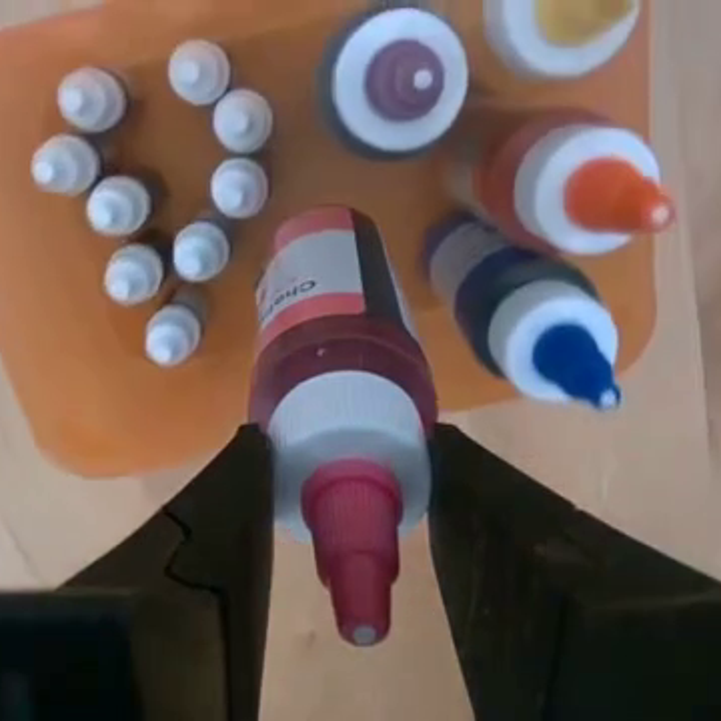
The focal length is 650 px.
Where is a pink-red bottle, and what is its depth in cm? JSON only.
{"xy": [341, 387], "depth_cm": 10.1}
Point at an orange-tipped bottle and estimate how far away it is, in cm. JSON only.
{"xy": [559, 179], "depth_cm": 13.7}
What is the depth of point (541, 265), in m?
0.16
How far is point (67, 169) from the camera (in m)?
0.19
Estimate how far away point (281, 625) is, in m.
0.31
